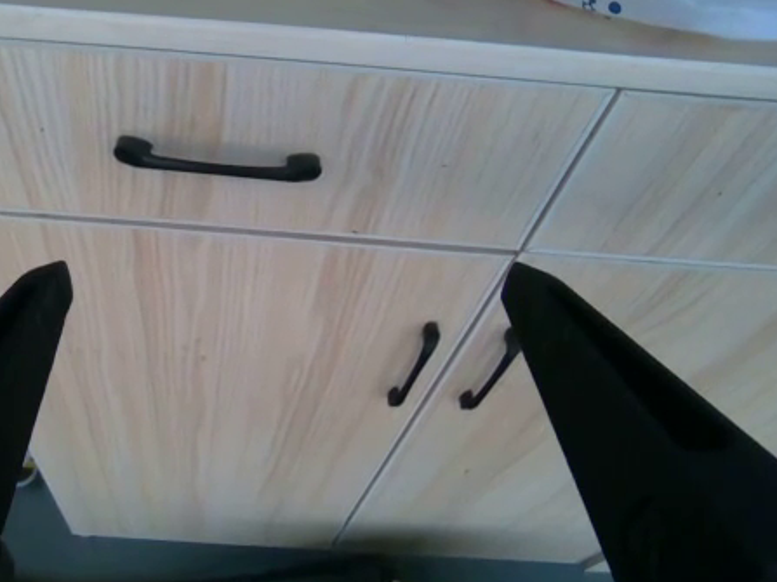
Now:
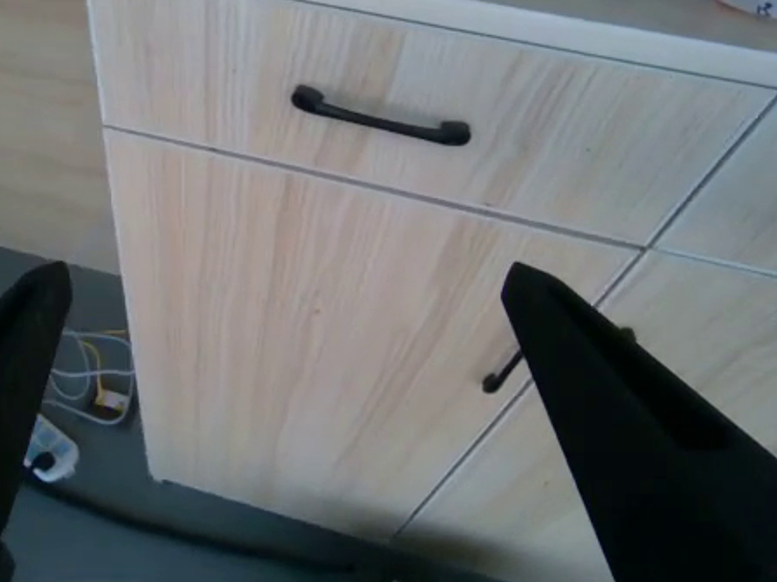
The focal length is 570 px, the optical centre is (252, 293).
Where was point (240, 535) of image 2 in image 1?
[181, 573]
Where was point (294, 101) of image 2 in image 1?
[118, 156]
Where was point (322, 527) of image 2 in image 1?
[263, 545]
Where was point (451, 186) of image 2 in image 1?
[312, 219]
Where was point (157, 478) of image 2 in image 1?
[79, 534]
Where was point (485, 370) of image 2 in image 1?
[388, 386]
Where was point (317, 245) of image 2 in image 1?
[185, 296]
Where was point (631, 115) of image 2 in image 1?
[481, 127]
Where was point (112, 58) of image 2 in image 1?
out of view
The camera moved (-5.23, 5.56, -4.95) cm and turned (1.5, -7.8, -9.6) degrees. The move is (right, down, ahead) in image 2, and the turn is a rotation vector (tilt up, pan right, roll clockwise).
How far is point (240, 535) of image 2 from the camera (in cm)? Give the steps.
Match in image 1: (181, 573)
Lens distortion: small
Corrected for the turn = (181, 573) rotated by (-1.5, 7.8, 9.6) degrees = (211, 578)
Shift in y = 578 - 535 = 43 px
Pixels from centre = 578 - 293 = 285 px
Depth = (focal length · move down - pixels from centre · move ahead) / shift = (570 · 5.56 - 285 · (-4.95)) / 43 = (3169.2 - (-1410.75)) / 43 = 4579.95 / 43 = 106.5 cm
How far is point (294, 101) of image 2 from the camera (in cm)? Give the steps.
Match in image 1: (118, 156)
Lens distortion: small
Corrected for the turn = (118, 156) rotated by (-1.5, 7.8, 9.6) degrees = (221, 161)
Shift in x = 221 - 294 = -73 px
Pixels from centre = 221 - 252 = -31 px
Depth = (focal length · move right - pixels from centre · move ahead) / shift = (570 · (-5.23) - (-31) · (-4.95)) / (-73) = (-2981.1 - 153.45) / (-73) = -3134.55 / (-73) = 42.9 cm
